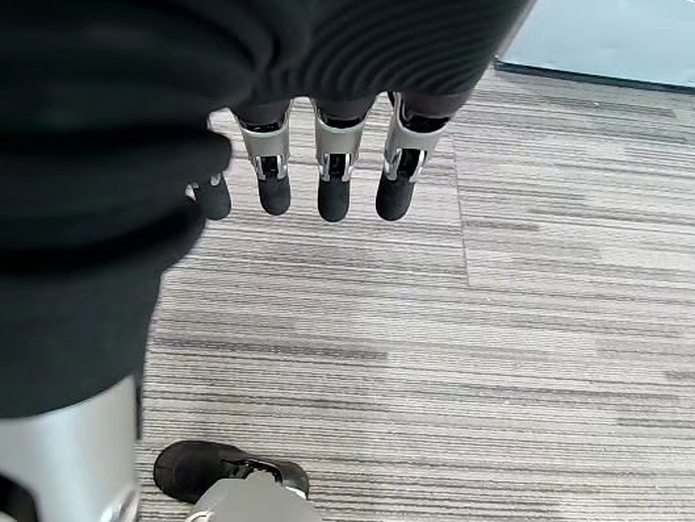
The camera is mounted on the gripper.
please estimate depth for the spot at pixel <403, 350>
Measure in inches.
22.6

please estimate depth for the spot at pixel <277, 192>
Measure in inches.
7.3

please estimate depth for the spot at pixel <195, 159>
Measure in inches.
2.3

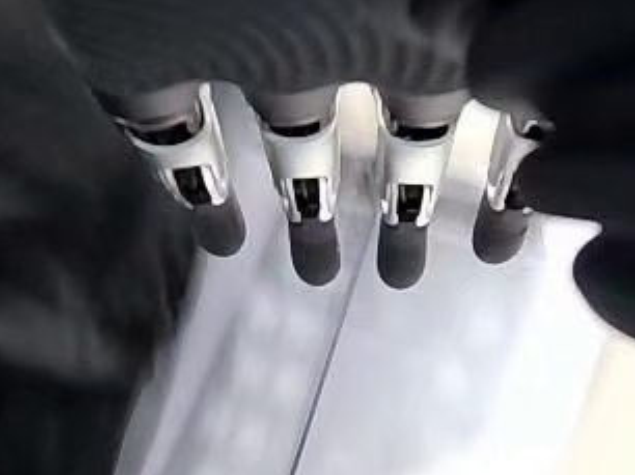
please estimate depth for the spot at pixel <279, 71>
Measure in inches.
3.5

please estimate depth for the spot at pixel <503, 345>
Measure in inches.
24.6

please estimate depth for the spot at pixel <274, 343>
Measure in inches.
28.5

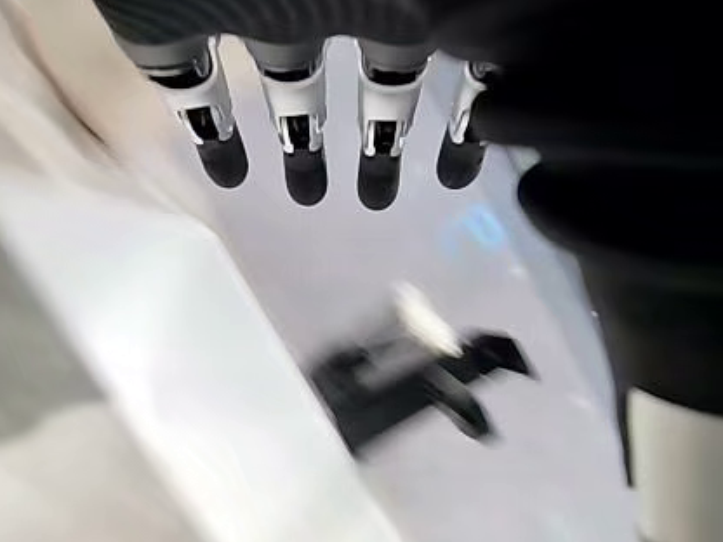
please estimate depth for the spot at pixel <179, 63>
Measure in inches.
3.9

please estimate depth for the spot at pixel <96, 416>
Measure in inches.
6.3

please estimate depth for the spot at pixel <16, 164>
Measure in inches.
5.3

